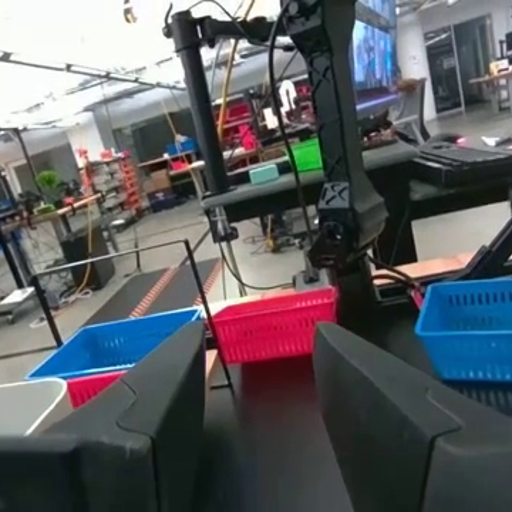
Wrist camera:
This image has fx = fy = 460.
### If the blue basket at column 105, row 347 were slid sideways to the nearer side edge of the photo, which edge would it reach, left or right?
left

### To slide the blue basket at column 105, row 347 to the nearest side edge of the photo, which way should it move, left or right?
left

